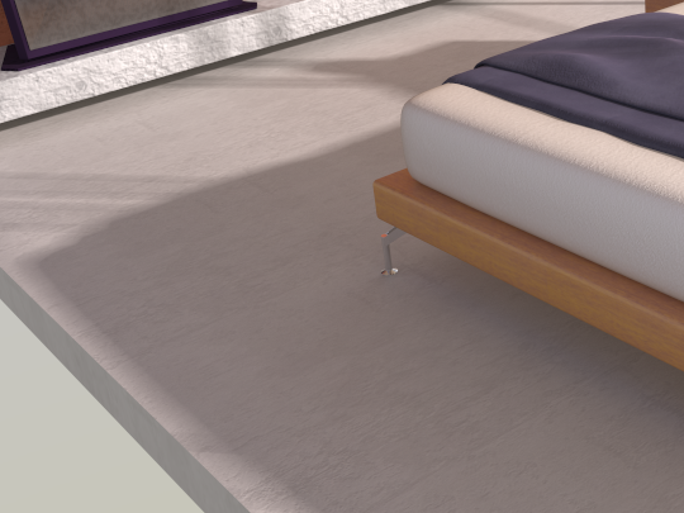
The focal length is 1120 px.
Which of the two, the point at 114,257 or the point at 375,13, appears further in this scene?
the point at 375,13

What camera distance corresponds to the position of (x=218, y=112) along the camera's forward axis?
16.4 feet

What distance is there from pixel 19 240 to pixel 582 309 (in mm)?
2175

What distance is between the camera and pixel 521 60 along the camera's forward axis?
127 inches

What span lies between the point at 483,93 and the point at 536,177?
0.49m

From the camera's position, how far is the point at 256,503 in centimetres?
257

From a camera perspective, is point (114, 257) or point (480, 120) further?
point (114, 257)

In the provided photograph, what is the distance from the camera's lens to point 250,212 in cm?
400

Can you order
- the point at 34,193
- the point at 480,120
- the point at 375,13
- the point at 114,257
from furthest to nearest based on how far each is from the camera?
the point at 375,13 → the point at 34,193 → the point at 114,257 → the point at 480,120

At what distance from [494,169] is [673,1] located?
83.1 inches

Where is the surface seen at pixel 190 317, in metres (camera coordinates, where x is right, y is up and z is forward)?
(-0.44, -0.18, 3.37)

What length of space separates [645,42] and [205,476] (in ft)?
5.71

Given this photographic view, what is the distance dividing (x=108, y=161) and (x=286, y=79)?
1069mm

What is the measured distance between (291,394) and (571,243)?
0.82m

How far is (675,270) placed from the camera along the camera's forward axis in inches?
94.7

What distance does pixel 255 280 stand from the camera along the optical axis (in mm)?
3526

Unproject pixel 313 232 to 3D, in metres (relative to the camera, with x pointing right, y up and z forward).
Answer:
(-0.09, 0.08, 3.78)

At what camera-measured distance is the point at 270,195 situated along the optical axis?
410 cm

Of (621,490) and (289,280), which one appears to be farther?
(289,280)

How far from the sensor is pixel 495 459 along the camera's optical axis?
258cm

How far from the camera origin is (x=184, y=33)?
5.25 meters

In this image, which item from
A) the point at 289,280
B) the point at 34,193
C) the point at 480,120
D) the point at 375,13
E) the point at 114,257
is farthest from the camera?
the point at 375,13

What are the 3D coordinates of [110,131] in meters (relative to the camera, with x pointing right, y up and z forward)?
(-0.99, 0.54, 4.96)
